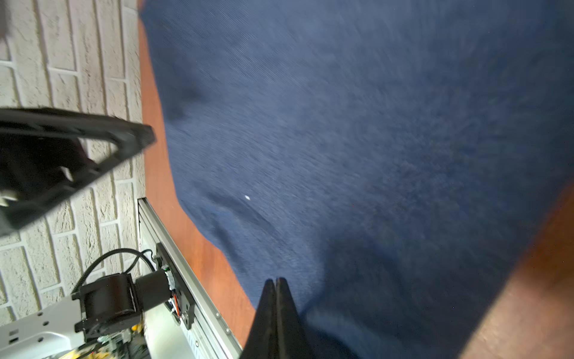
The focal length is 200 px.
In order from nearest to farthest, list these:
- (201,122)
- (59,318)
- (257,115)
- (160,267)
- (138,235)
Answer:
1. (257,115)
2. (201,122)
3. (59,318)
4. (160,267)
5. (138,235)

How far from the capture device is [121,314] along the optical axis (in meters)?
0.348

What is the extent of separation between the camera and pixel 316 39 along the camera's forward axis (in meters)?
0.100

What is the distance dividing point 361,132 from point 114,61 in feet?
2.272

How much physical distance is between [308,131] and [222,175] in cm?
8.4

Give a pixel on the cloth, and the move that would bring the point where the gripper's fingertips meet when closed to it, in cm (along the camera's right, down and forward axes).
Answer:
(342, 124), offset (3.3, -7.4, 0.4)

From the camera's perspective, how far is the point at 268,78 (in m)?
0.122

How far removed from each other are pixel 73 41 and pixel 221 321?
0.660 m

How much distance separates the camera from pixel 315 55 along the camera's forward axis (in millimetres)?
101

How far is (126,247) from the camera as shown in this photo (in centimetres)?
65.8

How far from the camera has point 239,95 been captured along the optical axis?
141mm

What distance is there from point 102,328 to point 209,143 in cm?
38.9

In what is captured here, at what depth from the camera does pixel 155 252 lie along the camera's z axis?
1.648 ft

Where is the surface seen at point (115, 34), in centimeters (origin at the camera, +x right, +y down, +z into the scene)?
(-41.6, -34.2, 52.1)

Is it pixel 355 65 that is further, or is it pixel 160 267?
pixel 160 267

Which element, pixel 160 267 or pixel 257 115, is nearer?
pixel 257 115

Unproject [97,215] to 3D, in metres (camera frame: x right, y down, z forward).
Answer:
(-0.516, 0.109, 0.582)

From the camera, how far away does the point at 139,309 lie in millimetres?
373
